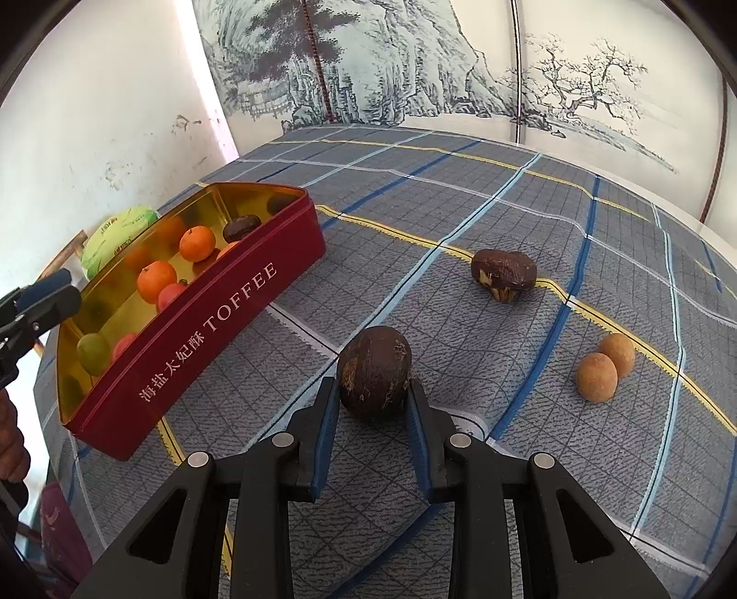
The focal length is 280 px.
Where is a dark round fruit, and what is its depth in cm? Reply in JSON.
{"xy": [374, 371], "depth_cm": 10.7}
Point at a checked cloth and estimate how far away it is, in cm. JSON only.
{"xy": [461, 194], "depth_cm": 25.9}
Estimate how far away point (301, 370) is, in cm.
14.9
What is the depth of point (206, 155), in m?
0.872
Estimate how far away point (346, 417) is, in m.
0.126
